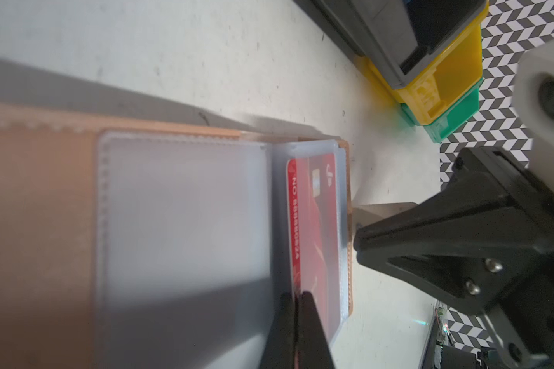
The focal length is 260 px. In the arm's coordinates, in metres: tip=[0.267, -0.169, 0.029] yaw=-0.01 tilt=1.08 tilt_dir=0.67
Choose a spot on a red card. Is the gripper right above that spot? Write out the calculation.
Red card: pixel (308, 243)
Where the gripper would land: (267, 294)
Gap right in the picture: about 0.020 m
Gap up in the picture: about 0.014 m
Picture right, in the arm's axes = (cos(yaw), sin(yaw)) = (cos(-0.01), sin(-0.01)) = (1.000, -0.010)
Picture up, in the arm's axes = (-sin(yaw), cos(yaw)) = (0.010, 1.000)
Move = gap right * picture right + gap up * picture up = 0.020 * (1.000, -0.010) + 0.014 * (0.010, 1.000) = (0.020, 0.014) m
Target = tip + move = (0.267, -0.169) + (0.020, 0.014) = (0.287, -0.155) m
Distance to move = sqrt(0.020^2 + 0.014^2) = 0.024 m
Lined up (within 0.02 m)? 0.024 >= 0.02, so no
